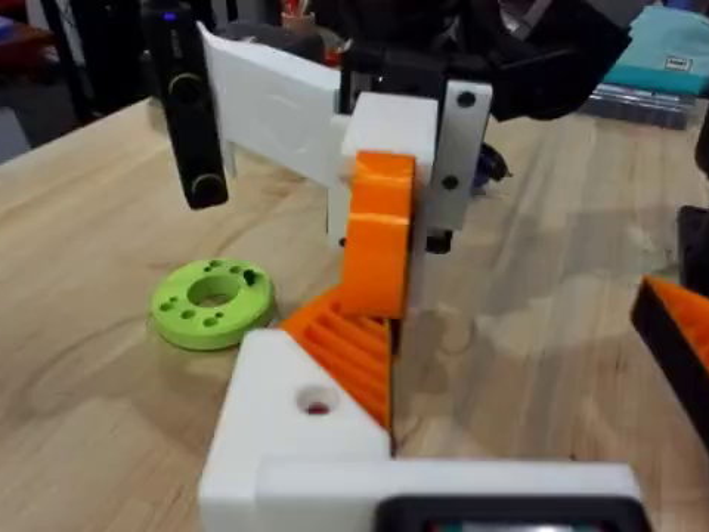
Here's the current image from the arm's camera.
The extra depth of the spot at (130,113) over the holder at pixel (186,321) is 35.2 centimetres.
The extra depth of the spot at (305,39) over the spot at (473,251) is 33.9 centimetres.
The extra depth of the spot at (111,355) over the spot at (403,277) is 23.1 centimetres.
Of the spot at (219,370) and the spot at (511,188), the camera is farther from the spot at (511,188).
